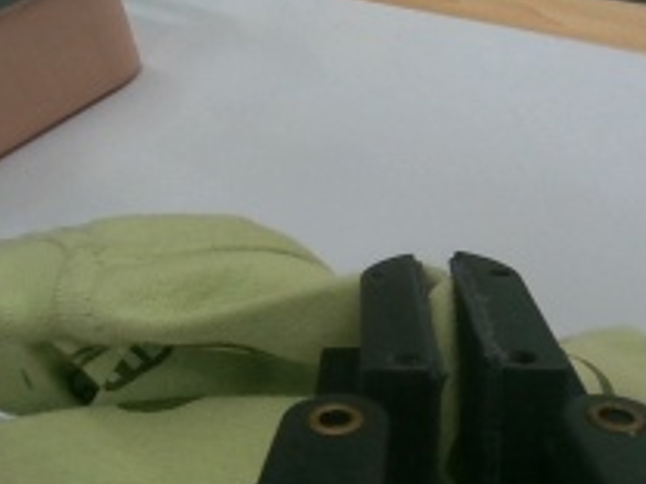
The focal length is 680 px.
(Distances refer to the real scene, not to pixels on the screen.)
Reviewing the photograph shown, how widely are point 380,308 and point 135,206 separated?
0.891 feet

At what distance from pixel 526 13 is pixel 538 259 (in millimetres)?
261

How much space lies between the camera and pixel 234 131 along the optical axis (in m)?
0.378

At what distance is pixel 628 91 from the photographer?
0.338 metres

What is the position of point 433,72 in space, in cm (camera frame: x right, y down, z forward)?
(6.4, -9.6, 38.6)

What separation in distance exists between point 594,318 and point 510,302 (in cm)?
16.7

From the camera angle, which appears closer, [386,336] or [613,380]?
[386,336]

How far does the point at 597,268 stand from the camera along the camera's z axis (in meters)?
0.257

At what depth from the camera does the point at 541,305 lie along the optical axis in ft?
0.816

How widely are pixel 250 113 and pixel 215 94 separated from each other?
3.5 cm

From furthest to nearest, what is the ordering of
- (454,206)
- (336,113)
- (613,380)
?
(336,113) > (454,206) > (613,380)

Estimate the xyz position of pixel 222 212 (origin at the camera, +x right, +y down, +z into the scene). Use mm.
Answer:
(-47, -14, 326)

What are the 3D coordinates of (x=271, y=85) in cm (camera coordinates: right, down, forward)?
(-2.9, -9.3, 40.9)

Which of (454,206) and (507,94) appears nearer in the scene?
(454,206)

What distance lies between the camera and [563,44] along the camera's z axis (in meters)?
0.383

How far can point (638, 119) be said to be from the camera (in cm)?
32.0

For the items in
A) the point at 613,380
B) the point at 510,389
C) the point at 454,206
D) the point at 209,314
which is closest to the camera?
the point at 510,389

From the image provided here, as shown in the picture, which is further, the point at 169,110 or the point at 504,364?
the point at 169,110

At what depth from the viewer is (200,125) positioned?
388 mm

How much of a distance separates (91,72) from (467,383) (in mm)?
387

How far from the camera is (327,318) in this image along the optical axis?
0.375 ft

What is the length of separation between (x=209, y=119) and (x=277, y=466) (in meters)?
0.346

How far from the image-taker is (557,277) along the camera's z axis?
258 mm
